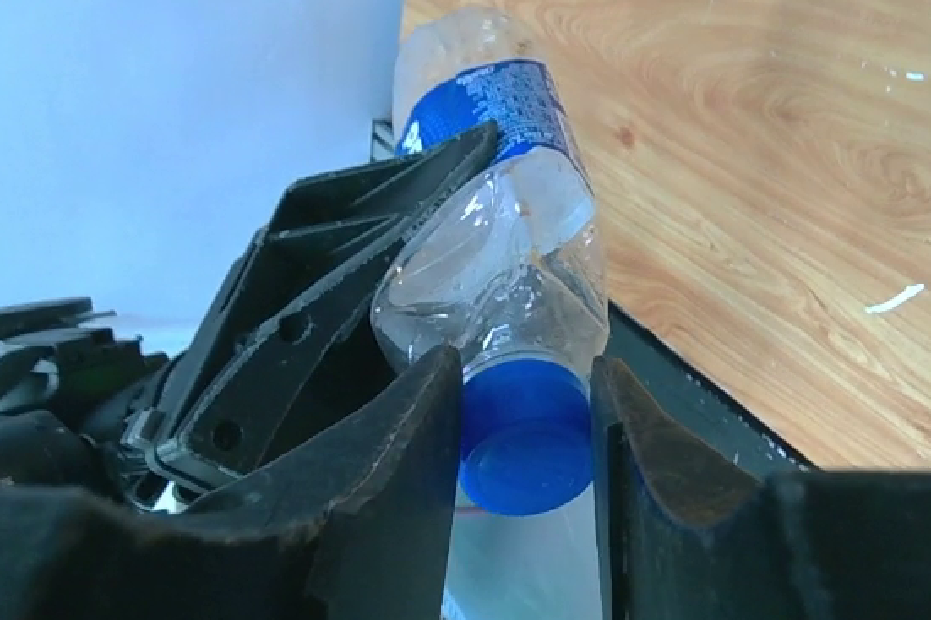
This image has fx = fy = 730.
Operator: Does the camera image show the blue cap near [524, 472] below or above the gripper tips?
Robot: below
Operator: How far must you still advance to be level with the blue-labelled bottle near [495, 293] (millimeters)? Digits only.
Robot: 21
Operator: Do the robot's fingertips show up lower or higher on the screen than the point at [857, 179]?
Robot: lower
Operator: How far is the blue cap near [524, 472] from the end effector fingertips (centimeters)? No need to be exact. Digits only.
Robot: 2
